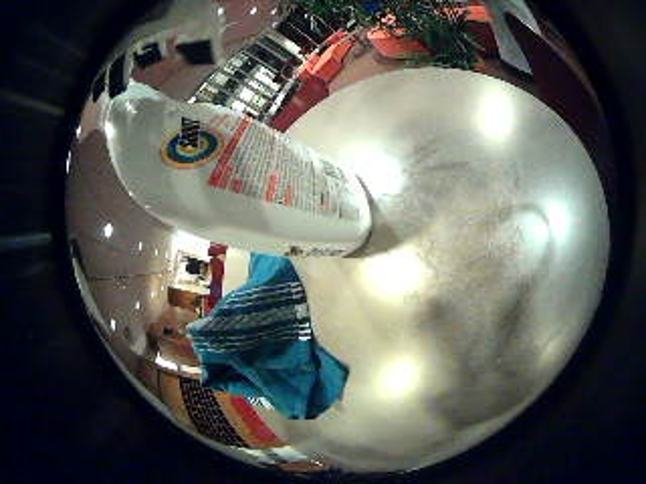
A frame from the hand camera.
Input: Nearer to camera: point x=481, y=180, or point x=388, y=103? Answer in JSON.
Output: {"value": "point x=481, y=180"}
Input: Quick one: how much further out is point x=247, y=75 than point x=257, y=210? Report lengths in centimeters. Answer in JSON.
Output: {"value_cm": 307.0}
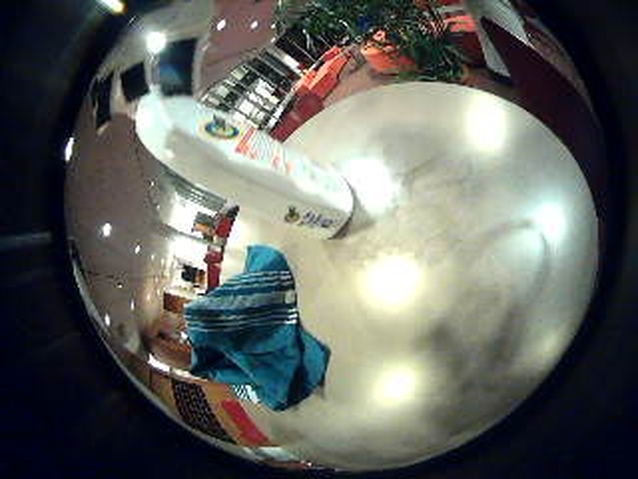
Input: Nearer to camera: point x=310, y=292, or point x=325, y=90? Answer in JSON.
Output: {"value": "point x=310, y=292"}
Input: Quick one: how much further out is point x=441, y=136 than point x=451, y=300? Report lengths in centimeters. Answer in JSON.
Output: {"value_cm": 4.6}
